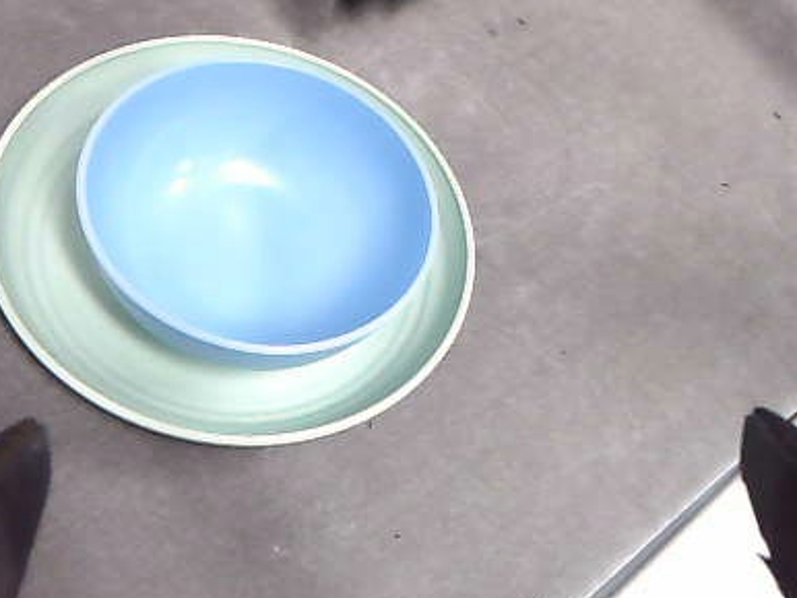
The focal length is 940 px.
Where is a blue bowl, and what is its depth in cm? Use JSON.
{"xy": [257, 203], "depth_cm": 41.6}
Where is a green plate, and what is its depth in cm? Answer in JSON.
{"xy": [42, 271], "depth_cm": 37.3}
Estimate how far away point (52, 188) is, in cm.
39.7
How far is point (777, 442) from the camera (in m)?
0.110
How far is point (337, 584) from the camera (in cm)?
33.9
